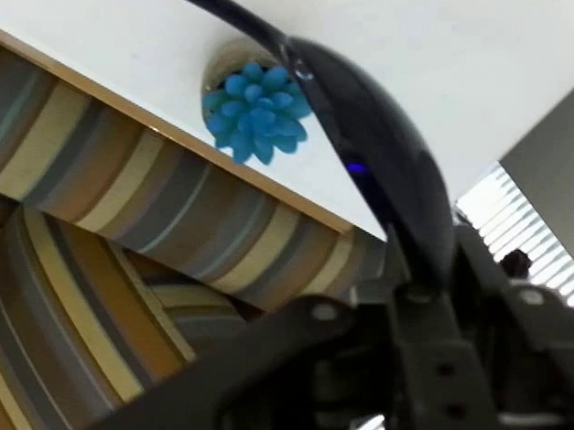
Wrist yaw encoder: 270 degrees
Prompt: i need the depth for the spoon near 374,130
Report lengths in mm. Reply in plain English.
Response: Measured from the camera, the spoon near 374,130 is 147 mm away.

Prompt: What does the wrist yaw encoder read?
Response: The wrist yaw encoder reads 270 degrees.

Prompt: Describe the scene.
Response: The view is tilted, with a shiny dark utensil held in front of a white tabletop. Striped upholstery in brown, tan and grey fills the left side. Bright window blinds show at the right edge.

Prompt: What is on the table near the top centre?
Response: A blue succulent-like plant

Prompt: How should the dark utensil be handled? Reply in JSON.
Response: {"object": "dark utensil", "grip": "firm and steady", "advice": "Keep it from slipping or turning, and move it slowly so it doesn't hit nearby things."}

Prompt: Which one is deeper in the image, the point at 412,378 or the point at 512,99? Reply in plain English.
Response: In this photo, of the point at 512,99 and the point at 412,378, the more distant one is the point at 512,99.

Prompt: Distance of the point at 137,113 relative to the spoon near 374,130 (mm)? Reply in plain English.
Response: In the real scene, the spoon near 374,130 and the point at 137,113 are separated by 350 mm, point to point.

